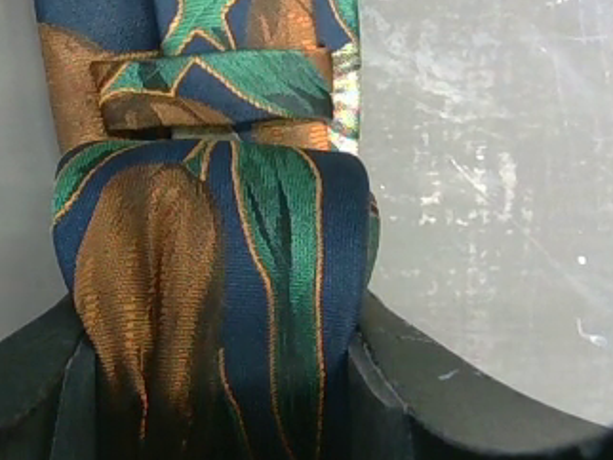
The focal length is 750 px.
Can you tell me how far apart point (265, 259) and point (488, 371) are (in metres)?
0.084

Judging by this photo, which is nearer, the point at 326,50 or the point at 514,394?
the point at 514,394

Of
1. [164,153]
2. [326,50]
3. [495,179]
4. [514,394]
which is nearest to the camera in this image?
[514,394]

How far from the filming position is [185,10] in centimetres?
13.2

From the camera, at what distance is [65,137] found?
0.138m

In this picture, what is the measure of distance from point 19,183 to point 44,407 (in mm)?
88

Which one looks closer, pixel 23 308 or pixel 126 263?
pixel 126 263

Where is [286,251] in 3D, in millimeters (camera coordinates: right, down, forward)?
(-3, 3, 99)

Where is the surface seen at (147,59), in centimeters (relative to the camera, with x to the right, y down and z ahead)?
(-2.9, -3.1, 13.3)

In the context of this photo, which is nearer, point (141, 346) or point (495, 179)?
point (141, 346)

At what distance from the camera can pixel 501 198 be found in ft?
0.520

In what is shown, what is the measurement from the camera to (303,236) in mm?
100

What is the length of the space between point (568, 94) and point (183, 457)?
106 millimetres

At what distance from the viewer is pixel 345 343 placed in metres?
0.100

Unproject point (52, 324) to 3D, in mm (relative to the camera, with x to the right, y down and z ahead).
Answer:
(-35, 13, 101)

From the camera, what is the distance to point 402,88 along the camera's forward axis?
153 mm

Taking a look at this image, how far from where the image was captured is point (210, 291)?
0.097 m

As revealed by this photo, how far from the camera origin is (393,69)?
0.498 feet

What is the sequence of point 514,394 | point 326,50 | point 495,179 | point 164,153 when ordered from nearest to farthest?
point 514,394 → point 164,153 → point 326,50 → point 495,179

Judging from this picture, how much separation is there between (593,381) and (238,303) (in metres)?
0.101

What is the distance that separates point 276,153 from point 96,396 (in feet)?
0.136

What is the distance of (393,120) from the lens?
154 mm

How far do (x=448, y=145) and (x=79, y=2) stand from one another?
0.079m
